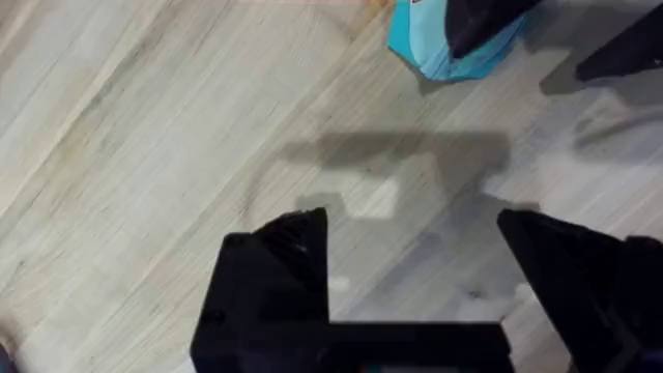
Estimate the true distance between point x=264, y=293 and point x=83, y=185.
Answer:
11.0 in
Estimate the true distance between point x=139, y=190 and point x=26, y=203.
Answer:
4.4 in
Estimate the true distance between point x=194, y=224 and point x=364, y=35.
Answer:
8.0 in
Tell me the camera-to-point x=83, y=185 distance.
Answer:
12.9 in
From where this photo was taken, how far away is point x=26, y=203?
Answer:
13.3 in
